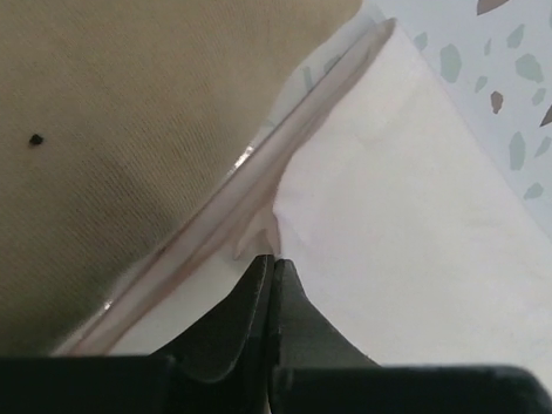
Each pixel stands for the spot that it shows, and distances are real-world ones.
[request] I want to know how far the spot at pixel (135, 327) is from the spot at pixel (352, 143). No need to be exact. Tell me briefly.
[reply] I'd say 4 inches.
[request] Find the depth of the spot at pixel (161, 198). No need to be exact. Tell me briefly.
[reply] It's roughly 3 inches from the lens.
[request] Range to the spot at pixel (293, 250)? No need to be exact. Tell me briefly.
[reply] Close to 8 inches.
